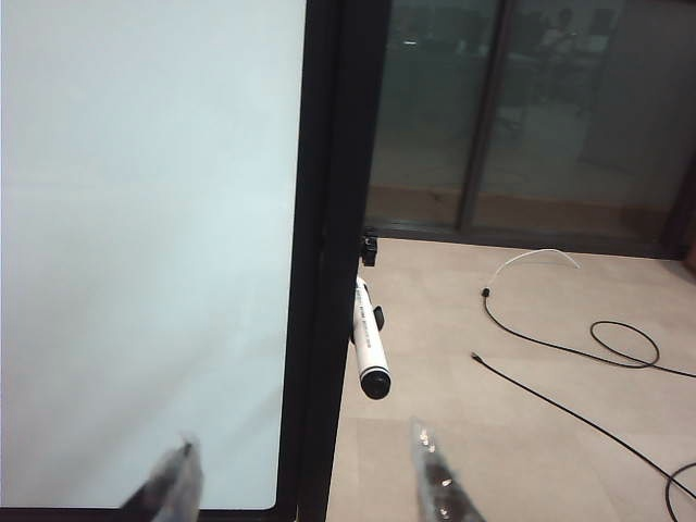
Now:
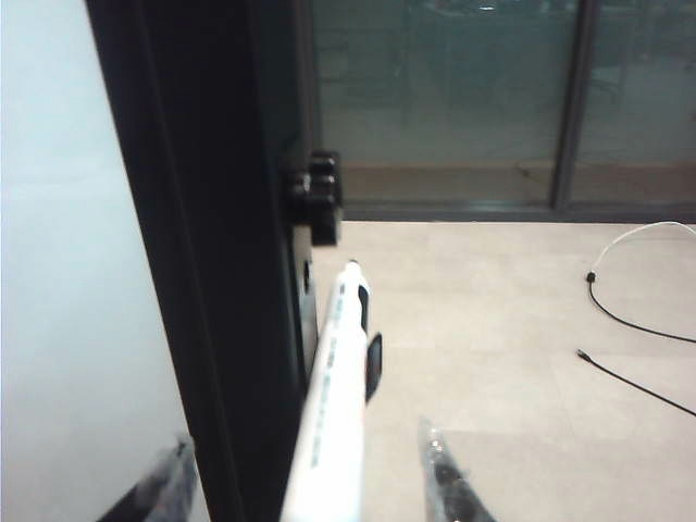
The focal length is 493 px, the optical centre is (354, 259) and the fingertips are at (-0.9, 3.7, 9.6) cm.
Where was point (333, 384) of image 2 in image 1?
[367, 323]
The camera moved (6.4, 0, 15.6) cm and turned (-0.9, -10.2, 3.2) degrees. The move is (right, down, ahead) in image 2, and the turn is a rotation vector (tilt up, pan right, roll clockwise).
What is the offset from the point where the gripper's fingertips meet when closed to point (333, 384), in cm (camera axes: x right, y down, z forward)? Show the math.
Match in image 1: (367, 323)
Lens distortion: small
With the camera's turn undone = (367, 323) rotated by (0.9, 10.2, -3.2) degrees = (459, 313)
Shift in x = 459 - 333 = 126 px
Pixels from centre = 459 - 354 = 105 px
Depth = (focal length × move right - pixels from centre × move ahead) / shift = (493 × 6.4 - 105 × 15.6) / 126 = (3155.2 - 1638) / 126 = 1517.2 / 126 = 12.0 cm
Right of the camera = (x - centre x) × depth / focal length = (333 - 354) × 12.0 / 493 = -0.5 cm
Down from the camera = (y - centre y) × depth / focal length = (384 - 259) × 12.0 / 493 = 3.0 cm
From the fingertips = (right, down, depth) - fingertips = (-0.5, 3.0, 12.0) - (-0.9, 3.7, 9.6) = (0.4, -0.7, 2.4) cm
Between the fingers? no
